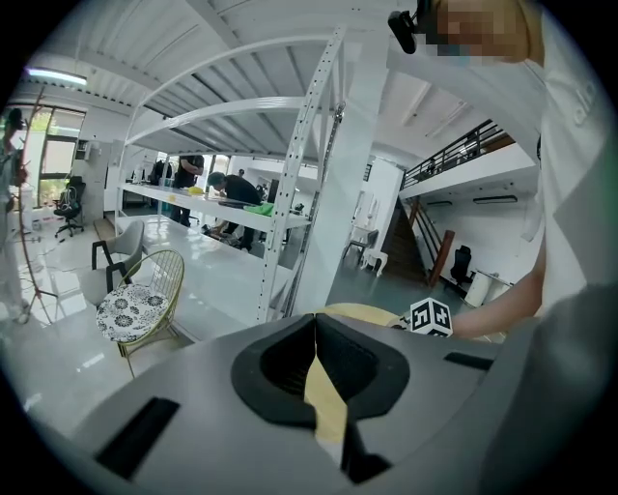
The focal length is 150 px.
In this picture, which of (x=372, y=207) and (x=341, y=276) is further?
(x=372, y=207)

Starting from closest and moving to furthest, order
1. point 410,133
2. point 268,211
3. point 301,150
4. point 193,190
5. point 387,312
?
point 301,150 < point 268,211 < point 387,312 < point 193,190 < point 410,133

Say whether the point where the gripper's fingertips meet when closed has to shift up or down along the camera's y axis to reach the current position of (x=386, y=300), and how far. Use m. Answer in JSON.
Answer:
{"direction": "down", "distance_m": 0.749}

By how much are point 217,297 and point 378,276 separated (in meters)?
2.685

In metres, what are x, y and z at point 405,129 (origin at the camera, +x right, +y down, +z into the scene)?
(3.819, -4.670, 4.372)

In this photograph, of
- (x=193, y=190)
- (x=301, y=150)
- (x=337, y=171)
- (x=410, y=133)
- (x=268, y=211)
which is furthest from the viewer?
(x=410, y=133)

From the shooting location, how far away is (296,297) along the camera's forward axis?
3.368 feet

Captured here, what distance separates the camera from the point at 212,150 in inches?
41.25

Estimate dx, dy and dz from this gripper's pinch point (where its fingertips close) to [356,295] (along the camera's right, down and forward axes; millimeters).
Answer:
(610, 642, 1746)

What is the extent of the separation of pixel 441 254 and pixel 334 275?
3191 millimetres

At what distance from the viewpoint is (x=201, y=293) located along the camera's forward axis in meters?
0.610

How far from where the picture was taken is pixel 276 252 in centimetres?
48.4

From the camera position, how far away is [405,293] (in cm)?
216.9

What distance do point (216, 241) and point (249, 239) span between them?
3.126ft

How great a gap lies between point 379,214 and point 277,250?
335.2cm

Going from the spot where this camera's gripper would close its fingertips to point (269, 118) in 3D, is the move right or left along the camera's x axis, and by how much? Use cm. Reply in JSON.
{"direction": "left", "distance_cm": 18.7}

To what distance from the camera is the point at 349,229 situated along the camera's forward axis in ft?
2.873

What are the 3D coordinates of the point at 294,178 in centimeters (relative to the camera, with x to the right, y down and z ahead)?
(-5.2, -20.3, 42.7)

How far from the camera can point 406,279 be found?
109.95 inches

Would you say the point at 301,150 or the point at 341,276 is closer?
the point at 301,150

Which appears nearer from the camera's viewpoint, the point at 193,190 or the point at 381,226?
the point at 193,190

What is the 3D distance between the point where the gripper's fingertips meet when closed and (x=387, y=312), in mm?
769

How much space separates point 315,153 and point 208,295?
1010 mm

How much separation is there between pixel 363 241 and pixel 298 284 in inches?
109.97

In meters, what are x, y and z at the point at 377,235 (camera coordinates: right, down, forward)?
(1.429, -0.184, 2.984)

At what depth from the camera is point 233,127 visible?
620 mm

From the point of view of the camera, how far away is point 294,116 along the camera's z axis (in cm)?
45.9
